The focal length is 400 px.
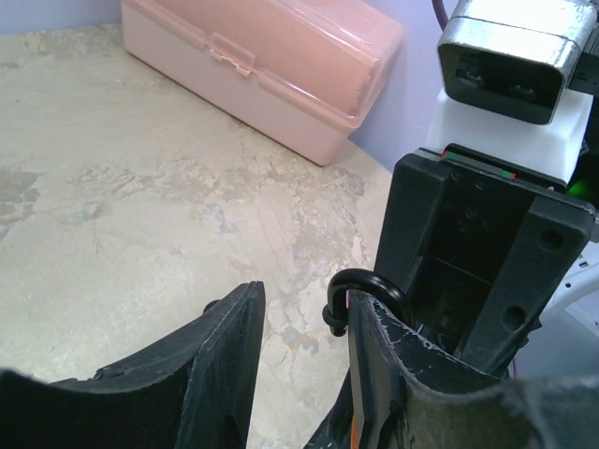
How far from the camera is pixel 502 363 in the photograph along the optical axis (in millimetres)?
154

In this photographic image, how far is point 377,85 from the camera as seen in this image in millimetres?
620

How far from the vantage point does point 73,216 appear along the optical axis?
476mm

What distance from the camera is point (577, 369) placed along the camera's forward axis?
0.602 m

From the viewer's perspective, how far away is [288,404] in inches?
16.79

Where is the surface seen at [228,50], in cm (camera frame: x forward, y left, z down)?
(59.9, 10.3, -25.5)

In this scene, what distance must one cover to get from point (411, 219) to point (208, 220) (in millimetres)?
414

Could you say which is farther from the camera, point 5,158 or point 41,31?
point 41,31

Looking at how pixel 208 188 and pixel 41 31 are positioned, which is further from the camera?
pixel 41 31

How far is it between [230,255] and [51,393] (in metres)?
0.484

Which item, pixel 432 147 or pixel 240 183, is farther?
pixel 240 183

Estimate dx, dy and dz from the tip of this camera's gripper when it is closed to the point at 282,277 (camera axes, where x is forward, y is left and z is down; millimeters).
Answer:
(378, 24, 43)

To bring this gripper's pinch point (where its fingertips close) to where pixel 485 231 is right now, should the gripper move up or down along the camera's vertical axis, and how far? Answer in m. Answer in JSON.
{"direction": "up", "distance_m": 0.023}

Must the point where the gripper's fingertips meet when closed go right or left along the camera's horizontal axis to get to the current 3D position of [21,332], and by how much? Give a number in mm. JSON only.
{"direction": "left", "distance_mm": 258}

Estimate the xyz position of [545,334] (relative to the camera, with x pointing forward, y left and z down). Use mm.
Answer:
(627, -402, 180)

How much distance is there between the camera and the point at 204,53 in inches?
24.39

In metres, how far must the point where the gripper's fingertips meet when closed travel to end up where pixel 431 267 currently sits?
0.069

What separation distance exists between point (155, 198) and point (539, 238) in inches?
18.97

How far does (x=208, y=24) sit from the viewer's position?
0.593 m

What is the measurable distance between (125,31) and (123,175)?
28.2 cm

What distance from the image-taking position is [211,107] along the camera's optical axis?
2.274 ft

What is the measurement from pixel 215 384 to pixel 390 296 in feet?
0.210

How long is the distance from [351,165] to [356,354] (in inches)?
25.27

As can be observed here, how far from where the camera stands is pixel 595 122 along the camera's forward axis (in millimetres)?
182

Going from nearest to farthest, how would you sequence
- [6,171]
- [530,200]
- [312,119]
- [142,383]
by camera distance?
[142,383] < [530,200] < [6,171] < [312,119]

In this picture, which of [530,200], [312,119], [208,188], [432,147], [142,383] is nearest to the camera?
[142,383]

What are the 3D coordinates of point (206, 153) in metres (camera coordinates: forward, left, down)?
(0.619, 0.140, -0.107)
